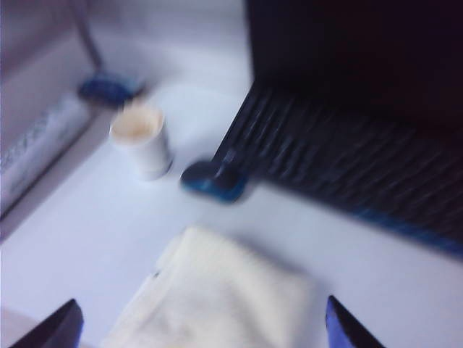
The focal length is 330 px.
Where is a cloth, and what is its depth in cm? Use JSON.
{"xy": [214, 295], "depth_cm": 33.1}
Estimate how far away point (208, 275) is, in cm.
34.6
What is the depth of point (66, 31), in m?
0.679
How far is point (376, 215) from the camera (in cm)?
39.2
